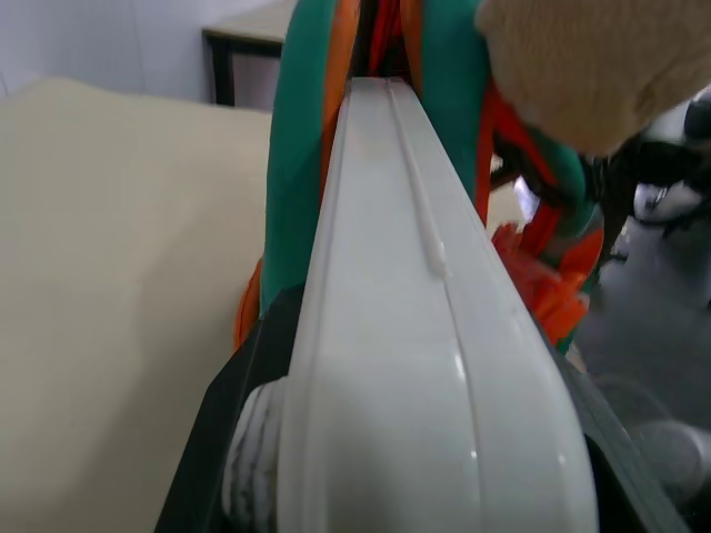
From the viewpoint of this photo, the spot at column 457, row 491 is 6 cm away.
From where the picture was taken, the spot at column 489, row 396 is about 6 cm away.
From the viewpoint of this photo, the spot at column 551, row 430 is 6 cm away.
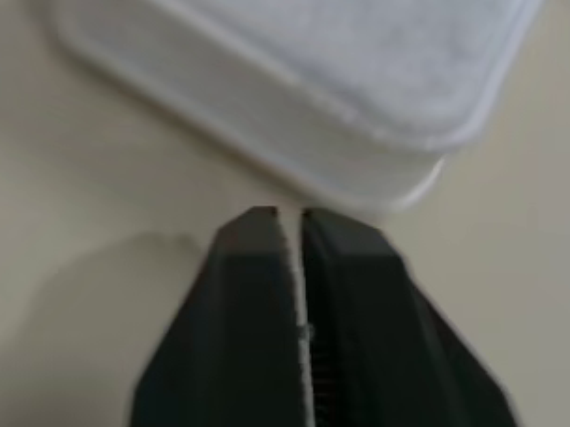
From the viewpoint of this photo, the spot at column 424, row 154 is 11 cm away.
From where the picture was taken, the spot at column 145, row 191 is about 12 cm away.
From the viewpoint of this photo, the spot at column 413, row 57 is 11 cm away.
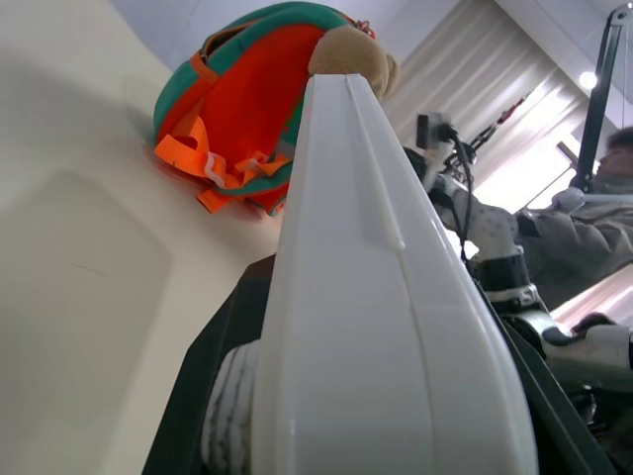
From the viewpoint of this photo, the spot at column 101, row 93 is 33 cm away.
From where the picture was taken, the spot at column 307, row 376 is about 6 cm away.
From the viewpoint of this photo, the spot at column 135, row 142 is 32 cm away.
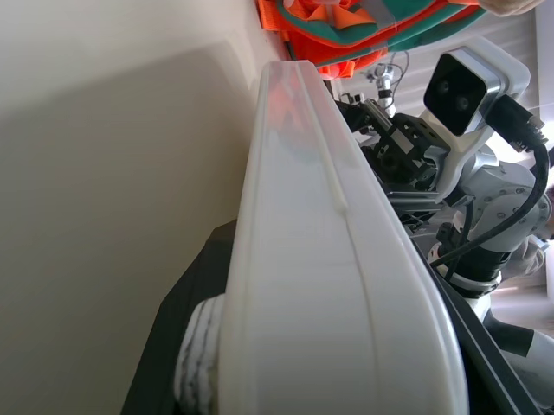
From the viewpoint of this photo, the spot at column 519, row 192 is 26 cm away.
From where the picture was taken, the spot at column 422, row 21 is about 26 cm away.
From the viewpoint of this photo, the spot at column 177, row 322 is 7 cm away.
